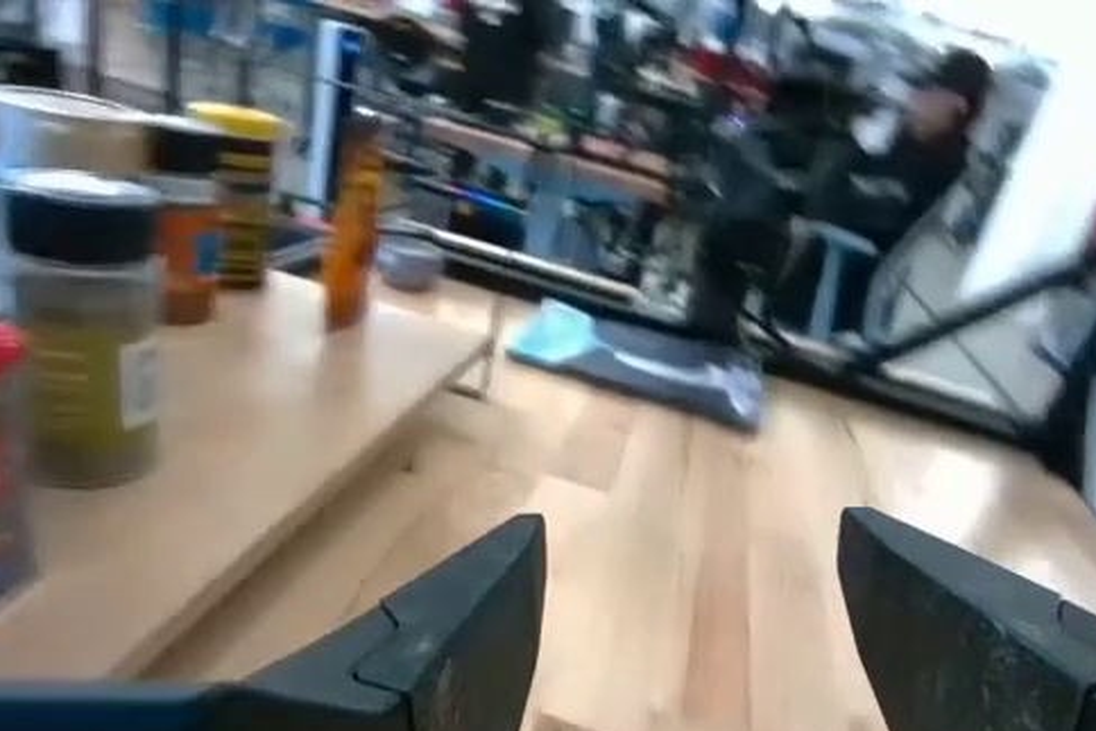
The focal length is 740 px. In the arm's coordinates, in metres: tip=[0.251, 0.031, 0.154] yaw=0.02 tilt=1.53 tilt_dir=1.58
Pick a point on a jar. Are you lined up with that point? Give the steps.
Jar: at (78, 213)
Going straight down, the gripper lands: below the picture
Gap right in the picture ≈ -0.190 m
Gap up in the picture ≈ 0.150 m
Picture right, in the arm's axes = (cos(yaw), sin(yaw)) = (cos(0.02), sin(0.02)) = (1.000, 0.020)
Picture up, in the arm's axes = (-sin(yaw), cos(yaw)) = (-0.020, 1.000)
Move = gap right × picture right + gap up × picture up = -0.190 × (1.000, 0.020) + 0.150 × (-0.020, 1.000) = (-0.193, 0.146) m
Goal = tip + move = (0.251, 0.031) + (-0.193, 0.146) = (0.058, 0.177) m
Distance to move = √((-0.193)² + 0.146²) = 0.242 m
Lined up (within 0.02 m)? 0.242 ≥ 0.02, so no
